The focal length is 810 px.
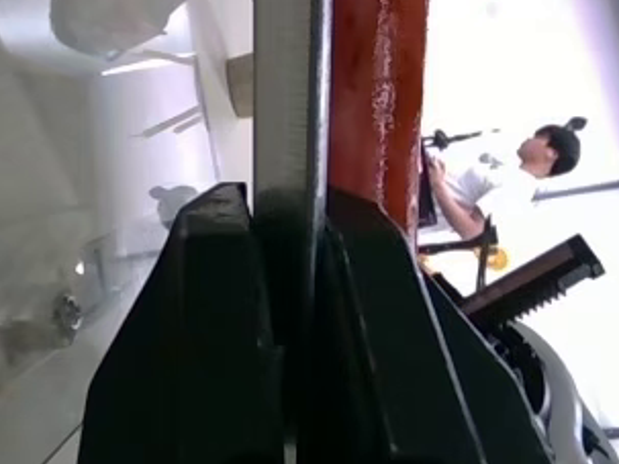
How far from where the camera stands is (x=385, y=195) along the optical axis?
116mm

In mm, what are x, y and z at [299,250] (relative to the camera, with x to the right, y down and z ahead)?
(-1, 2, 79)

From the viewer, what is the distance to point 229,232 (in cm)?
7.9

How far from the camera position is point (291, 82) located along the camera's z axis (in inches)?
3.03

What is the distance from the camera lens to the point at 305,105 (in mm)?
77

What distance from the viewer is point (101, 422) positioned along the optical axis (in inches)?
2.57

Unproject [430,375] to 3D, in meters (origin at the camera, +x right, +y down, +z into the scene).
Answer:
(0.009, 0.011, 0.066)

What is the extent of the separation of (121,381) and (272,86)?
0.031m

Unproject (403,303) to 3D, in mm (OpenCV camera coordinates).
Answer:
(8, 6, 72)

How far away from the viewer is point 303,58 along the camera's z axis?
0.076 m

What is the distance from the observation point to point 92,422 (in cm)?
6.5

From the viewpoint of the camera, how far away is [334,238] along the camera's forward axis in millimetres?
78

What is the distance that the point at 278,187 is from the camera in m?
0.079
